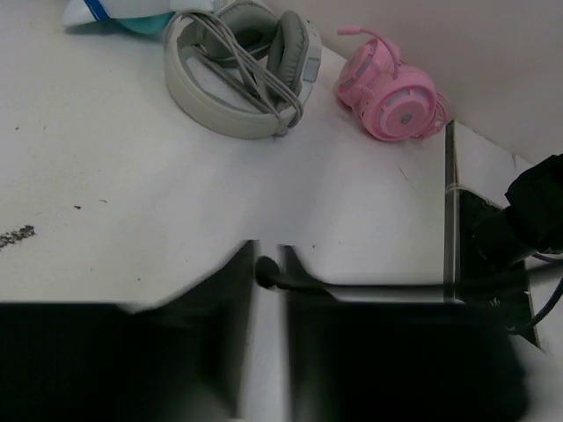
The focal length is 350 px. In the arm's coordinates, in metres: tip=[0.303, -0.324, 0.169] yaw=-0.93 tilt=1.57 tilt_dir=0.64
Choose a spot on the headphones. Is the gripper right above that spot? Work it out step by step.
Headphones: at (393, 97)
Going straight down, the gripper lands at: (202, 356)
Gap right in the picture ≈ 0.184 m
Gap up in the picture ≈ 0.320 m
Picture right, in the arm's axes = (cos(yaw), sin(yaw)) = (cos(-0.93), sin(-0.93)) = (0.598, -0.802)
Picture up, in the arm's axes = (-sin(yaw), cos(yaw)) = (0.802, 0.598)
Move = gap right * picture right + gap up * picture up = 0.184 * (0.598, -0.802) + 0.320 * (0.802, 0.598) = (0.367, 0.044) m
New position = tip + move = (0.303, -0.324) + (0.367, 0.044) = (0.670, -0.280) m
Distance to move = sqrt(0.367^2 + 0.044^2) = 0.370 m
Lined up (within 0.02 m)? 0.370 >= 0.02, so no
